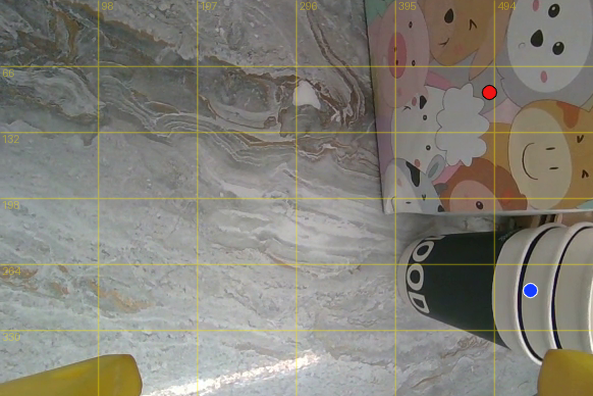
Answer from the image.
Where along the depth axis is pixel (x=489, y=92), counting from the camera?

21.3 cm

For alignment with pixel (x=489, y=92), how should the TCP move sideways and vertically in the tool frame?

Right 8.2 cm / up 4.3 cm

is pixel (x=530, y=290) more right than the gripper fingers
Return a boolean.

True

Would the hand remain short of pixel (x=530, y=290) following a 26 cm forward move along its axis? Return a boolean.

False

